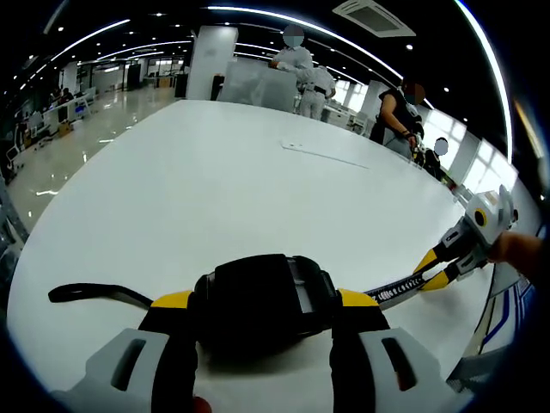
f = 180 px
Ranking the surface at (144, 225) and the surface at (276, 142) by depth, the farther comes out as the surface at (276, 142).
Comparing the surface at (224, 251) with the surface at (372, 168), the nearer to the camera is the surface at (224, 251).
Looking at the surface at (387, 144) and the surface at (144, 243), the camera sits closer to the surface at (144, 243).
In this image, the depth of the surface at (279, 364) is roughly 4.2 in.
